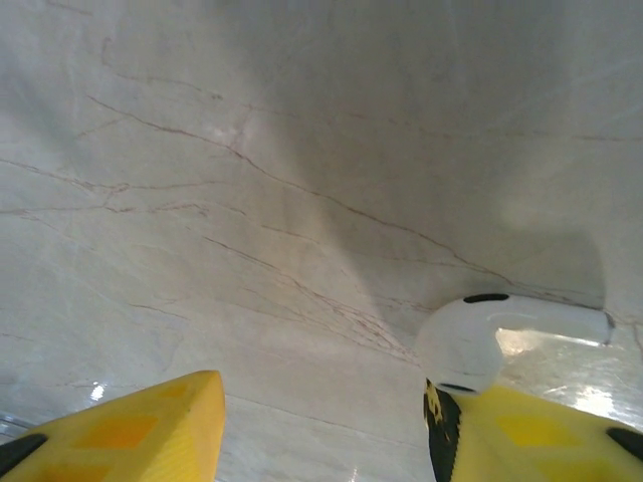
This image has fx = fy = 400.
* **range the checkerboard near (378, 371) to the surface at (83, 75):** no checkerboard in this image
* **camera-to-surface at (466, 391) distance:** 3.0 inches
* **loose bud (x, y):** (464, 339)
